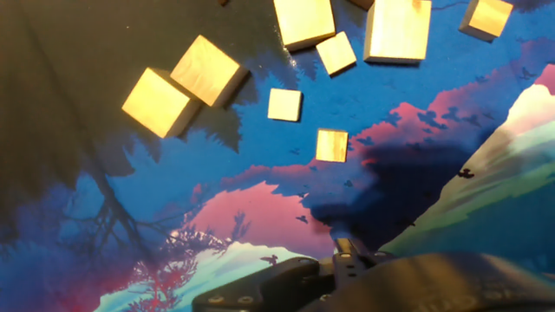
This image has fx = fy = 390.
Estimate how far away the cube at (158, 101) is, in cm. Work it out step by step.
Physical size ≈ 6.0 cm
Edge pixels: (136, 85), (187, 122)
Size in pixels = √((187 - 136)² + (122 - 85)²) = 63 px
Depth = focal length · physical size / size in pixels = 390 · 6.0 / 63 = 37.1 cm
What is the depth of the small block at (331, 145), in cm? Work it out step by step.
Physical size ≈ 3.0 cm
Edge pixels: (316, 144), (347, 147)
Size in pixels = √((347 - 316)² + (147 - 144)²) = 31 px
Depth = focal length · physical size / size in pixels = 390 · 3.0 / 31 = 37.7 cm
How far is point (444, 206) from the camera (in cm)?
41.6
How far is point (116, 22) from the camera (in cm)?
41.8
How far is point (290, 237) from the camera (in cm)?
43.8
